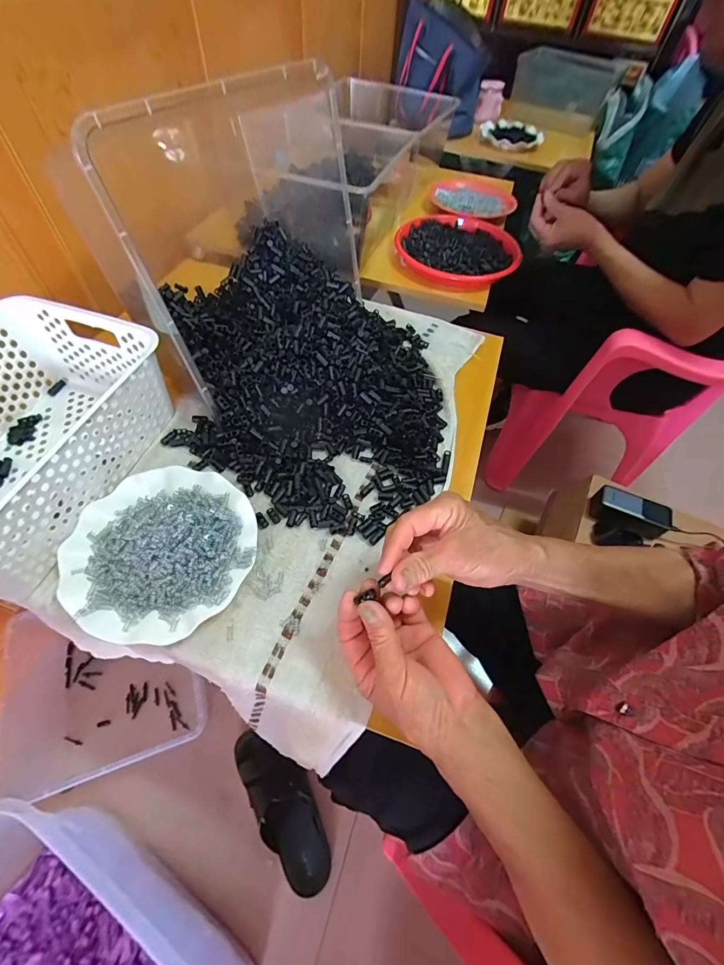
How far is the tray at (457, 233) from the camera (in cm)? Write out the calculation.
Endpoints: (394, 235), (520, 264)
Real size ~ 25.1 cm
Size in the image = sqrt((520 - 394)**2 + (264 - 235)**2) = 129 px
Focal length ~ 390 px
Depth = focal length * real size / size in the image = 390 * 25.1 / 129 = 75.9 cm
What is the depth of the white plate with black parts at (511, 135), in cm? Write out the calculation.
Endpoints: (479, 131), (543, 140)
Real size ~ 21.0 cm
Size in the image = sqrt((543 - 479)**2 + (140 - 131)**2) = 65 px
Depth = focal length * real size / size in the image = 390 * 21.0 / 65 = 126.0 cm
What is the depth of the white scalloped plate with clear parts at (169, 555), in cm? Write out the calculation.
Endpoints: (56, 555), (256, 555)
Real size ~ 20.1 cm
Size in the image = 256 - 56 = 200 px
Depth = focal length * real size / size in the image = 390 * 20.1 / 200 = 39.2 cm
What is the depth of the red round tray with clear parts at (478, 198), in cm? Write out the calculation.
Endpoints: (431, 191), (516, 207)
Real size ~ 20.9 cm
Size in the image = sqrt((516 - 431)**2 + (207 - 191)**2) = 86 px
Depth = focal length * real size / size in the image = 390 * 20.9 / 86 = 94.8 cm
